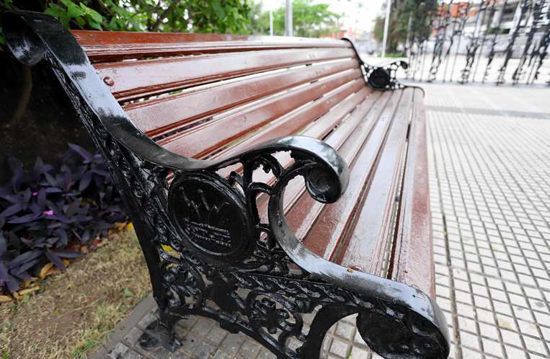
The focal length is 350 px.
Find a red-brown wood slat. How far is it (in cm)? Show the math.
Pixel: (184, 43)
Edge pixels: (80, 43), (348, 43)
Size in pixels = 348 - 80 = 268 px
Actual size ≈ 79.7 cm
Distance from the camera = focal length · actual size / size in pixels = 350 · 79.7 / 268 = 104.1 cm
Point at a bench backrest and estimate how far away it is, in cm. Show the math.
Pixel: (224, 85)
Edge pixels: (103, 81), (369, 89)
Size in pixels = √((369 - 103)² + (89 - 81)²) = 266 px
Actual size ≈ 90.6 cm
Distance from the camera = focal length · actual size / size in pixels = 350 · 90.6 / 266 = 119.2 cm
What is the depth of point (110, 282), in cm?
148.4
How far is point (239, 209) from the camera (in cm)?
80.7
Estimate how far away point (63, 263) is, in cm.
153.5
